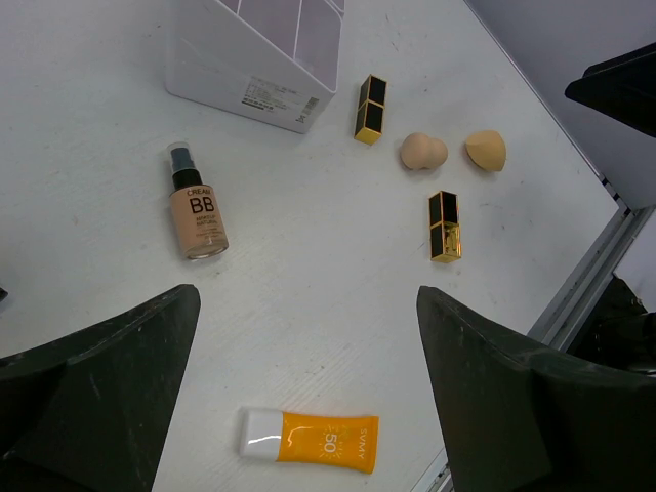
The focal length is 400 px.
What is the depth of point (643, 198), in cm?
62.6
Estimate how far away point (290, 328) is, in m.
0.349
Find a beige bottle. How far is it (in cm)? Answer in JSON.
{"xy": [195, 207], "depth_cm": 31.2}
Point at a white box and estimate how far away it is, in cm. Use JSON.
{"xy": [253, 58], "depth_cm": 31.7}
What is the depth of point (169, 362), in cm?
12.5
